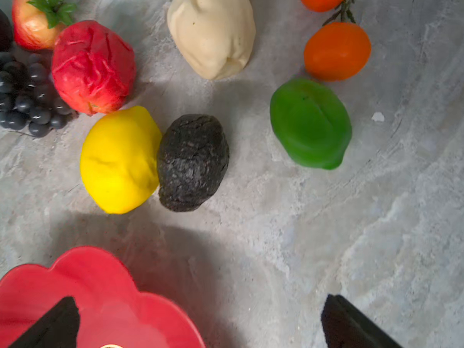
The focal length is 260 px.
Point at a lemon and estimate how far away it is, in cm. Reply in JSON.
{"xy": [124, 137], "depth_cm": 20.4}
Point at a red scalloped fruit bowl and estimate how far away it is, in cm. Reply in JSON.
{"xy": [139, 341], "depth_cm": 24.5}
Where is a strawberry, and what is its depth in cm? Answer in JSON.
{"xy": [41, 17], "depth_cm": 25.1}
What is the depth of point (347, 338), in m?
0.08
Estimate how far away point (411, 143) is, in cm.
19.6
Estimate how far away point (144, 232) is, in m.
0.25
